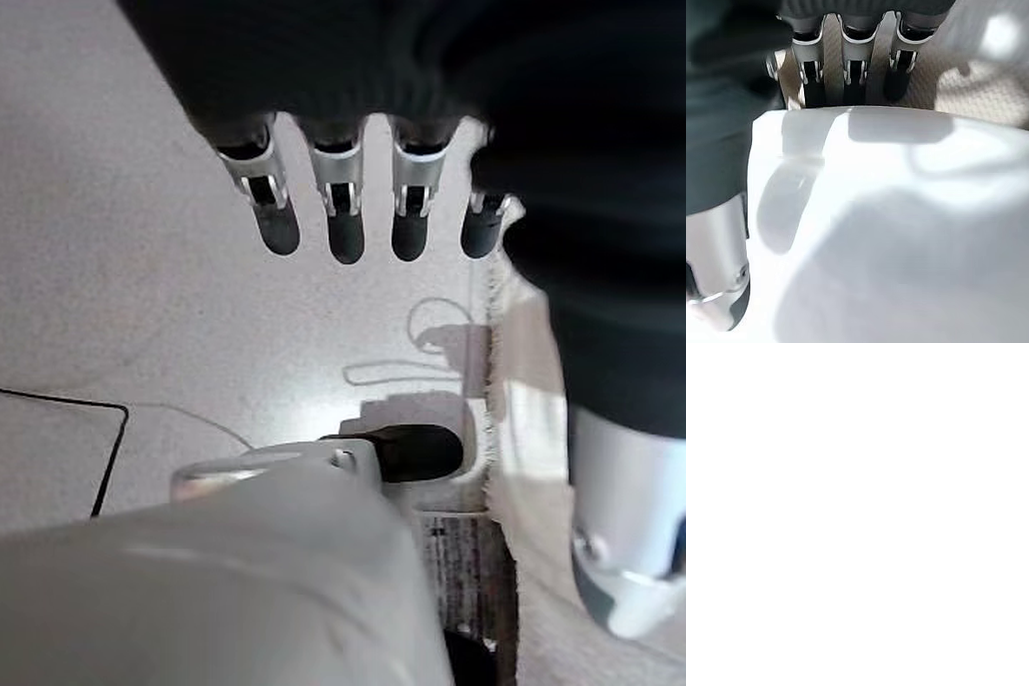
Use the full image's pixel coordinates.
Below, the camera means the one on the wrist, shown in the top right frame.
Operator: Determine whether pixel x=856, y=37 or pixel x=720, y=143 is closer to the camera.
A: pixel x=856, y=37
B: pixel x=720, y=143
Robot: B
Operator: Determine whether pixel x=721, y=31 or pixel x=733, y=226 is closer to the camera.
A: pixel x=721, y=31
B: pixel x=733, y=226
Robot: A
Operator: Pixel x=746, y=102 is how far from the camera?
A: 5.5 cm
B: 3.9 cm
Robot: A
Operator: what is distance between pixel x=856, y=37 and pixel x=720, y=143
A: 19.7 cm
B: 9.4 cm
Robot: B
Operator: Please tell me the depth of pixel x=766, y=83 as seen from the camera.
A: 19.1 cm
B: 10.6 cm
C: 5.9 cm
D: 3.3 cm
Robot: C
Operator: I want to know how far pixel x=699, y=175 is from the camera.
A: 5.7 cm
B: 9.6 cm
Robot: A
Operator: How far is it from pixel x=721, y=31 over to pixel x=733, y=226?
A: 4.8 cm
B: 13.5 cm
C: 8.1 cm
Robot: A
